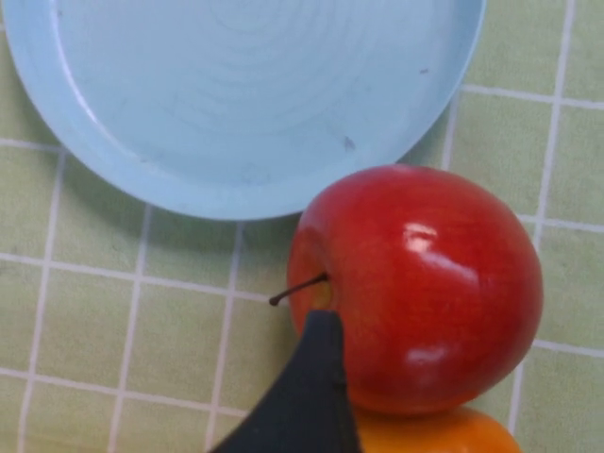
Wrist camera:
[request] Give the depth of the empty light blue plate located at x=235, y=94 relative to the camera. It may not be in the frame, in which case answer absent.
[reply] Looking through the camera, the empty light blue plate located at x=235, y=94 is about 9.3 inches away.
